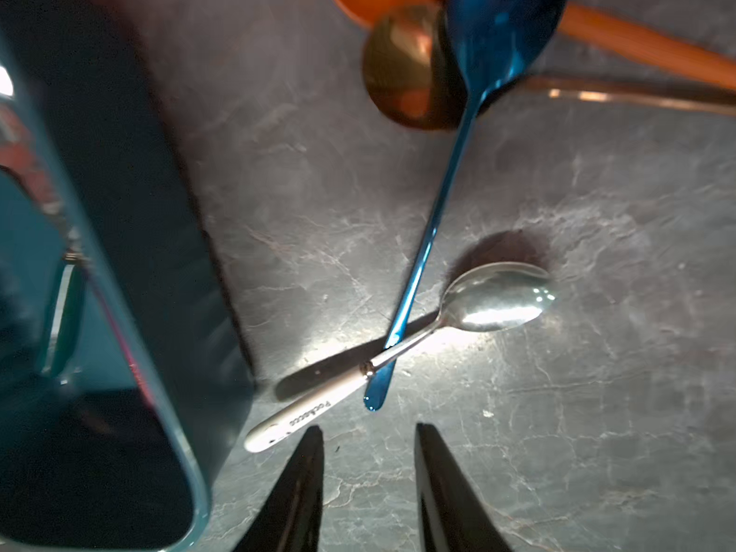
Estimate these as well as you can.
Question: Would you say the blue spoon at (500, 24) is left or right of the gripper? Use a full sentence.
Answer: To bring the tool in line with the blue spoon at (500, 24), nudge it right.

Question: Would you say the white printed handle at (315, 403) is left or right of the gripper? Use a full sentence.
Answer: To bring the tool in line with the white printed handle at (315, 403), nudge it left.

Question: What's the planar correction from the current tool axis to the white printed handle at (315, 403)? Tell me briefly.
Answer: You'd move 3.1 centimetres to the left and 5.8 centimetres down.

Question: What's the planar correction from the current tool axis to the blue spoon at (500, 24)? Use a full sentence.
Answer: Move the gripper 4.6 centimetres to the right and 11.0 centimetres up.

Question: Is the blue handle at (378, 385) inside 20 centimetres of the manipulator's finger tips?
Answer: Yes.

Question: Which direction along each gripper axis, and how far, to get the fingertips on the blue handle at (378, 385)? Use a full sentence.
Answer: The gripper should go 0.5 centimetres to the right, 4.8 centimetres down and 6.8 centimetres forward.

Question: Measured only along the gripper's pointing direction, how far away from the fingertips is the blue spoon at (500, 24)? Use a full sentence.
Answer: Only counting the approach direction, the blue spoon at (500, 24) is forward of the fingertip plane by 7.5 centimetres.

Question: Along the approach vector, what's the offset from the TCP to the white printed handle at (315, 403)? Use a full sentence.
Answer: Measured along the approach axis, the fingertips are short of the white printed handle at (315, 403) by 6.6 centimetres.

